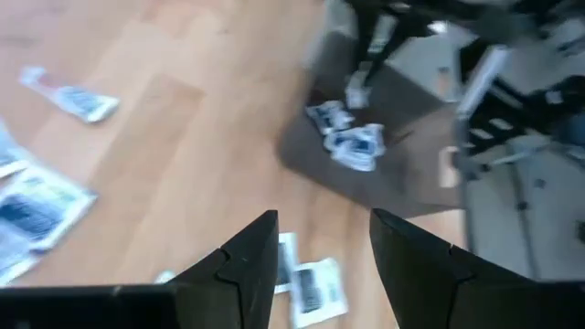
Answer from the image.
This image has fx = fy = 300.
how far sideways is the white packet located at [86, 104] from the tool tip
a. left by 7.2 inches b. right by 7.2 inches
=> a. left by 7.2 inches
How far do you have to raise or lower the gripper, in its own frame, to point straight at the white packet located at [86, 104]?
a. down by 0.8 inches b. up by 0.8 inches
=> b. up by 0.8 inches
